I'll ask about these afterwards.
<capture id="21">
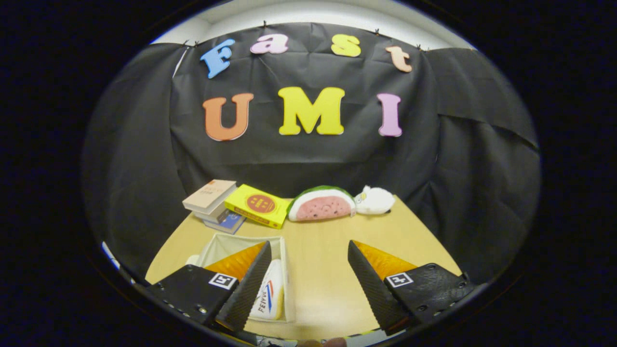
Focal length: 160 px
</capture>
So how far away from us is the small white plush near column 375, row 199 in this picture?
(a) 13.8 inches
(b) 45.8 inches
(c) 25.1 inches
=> c
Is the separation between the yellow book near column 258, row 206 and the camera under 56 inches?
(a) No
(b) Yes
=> b
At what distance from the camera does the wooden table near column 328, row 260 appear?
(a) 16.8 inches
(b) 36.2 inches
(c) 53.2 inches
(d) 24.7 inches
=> a
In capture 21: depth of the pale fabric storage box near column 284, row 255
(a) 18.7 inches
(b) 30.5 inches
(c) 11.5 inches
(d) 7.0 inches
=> c
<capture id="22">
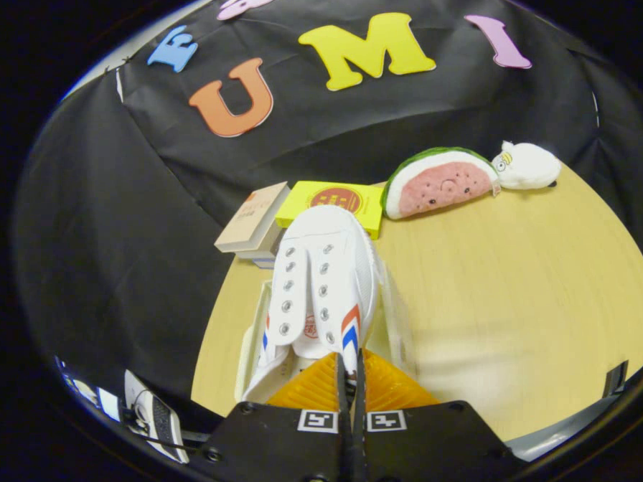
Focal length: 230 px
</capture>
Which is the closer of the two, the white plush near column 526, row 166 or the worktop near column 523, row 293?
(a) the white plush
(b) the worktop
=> b
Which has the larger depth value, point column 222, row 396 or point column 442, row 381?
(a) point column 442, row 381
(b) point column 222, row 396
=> b
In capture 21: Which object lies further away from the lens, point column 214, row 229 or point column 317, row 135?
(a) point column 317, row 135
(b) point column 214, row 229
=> a
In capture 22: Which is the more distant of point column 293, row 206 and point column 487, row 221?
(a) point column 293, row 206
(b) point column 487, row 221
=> a
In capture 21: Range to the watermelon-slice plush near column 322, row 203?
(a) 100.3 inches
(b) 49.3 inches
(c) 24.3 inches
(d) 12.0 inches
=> c
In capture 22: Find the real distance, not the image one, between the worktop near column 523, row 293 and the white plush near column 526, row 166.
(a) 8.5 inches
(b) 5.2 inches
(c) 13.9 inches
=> c
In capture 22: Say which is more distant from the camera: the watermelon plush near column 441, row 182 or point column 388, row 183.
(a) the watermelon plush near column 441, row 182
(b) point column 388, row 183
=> b
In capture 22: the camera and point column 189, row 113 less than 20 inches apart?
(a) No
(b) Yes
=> a
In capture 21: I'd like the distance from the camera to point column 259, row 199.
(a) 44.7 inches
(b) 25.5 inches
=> b
